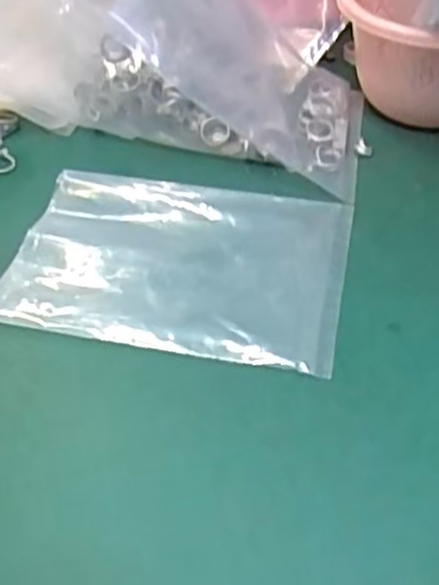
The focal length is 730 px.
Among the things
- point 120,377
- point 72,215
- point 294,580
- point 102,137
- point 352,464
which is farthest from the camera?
point 102,137

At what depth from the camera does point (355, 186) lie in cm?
48.4

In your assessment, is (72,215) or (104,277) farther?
(72,215)

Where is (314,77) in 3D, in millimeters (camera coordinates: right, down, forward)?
(72, -164, 557)

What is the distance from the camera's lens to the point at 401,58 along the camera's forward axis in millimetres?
481

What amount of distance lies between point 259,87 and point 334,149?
0.073 meters

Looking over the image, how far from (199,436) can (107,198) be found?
7.77 inches

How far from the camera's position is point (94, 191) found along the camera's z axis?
1.587 feet

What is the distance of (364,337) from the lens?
1.276ft

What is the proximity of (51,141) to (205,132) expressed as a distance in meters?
0.118

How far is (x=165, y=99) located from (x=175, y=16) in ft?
0.192

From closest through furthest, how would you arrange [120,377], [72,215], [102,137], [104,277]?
[120,377]
[104,277]
[72,215]
[102,137]

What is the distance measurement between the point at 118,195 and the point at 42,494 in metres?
0.218

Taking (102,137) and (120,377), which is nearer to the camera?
(120,377)

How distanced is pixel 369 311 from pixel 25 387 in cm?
18.7

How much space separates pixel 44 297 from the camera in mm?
413

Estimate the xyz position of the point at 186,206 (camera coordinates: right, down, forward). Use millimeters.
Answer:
(-22, -56, 470)

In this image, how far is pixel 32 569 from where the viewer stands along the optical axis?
0.996 ft

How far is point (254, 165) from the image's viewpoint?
506 millimetres

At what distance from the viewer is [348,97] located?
21.45 inches

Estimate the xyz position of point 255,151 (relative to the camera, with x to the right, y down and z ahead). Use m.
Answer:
(0.025, -0.098, 0.504)

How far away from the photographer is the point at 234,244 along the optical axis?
44.3 centimetres

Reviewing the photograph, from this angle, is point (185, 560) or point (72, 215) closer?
point (185, 560)
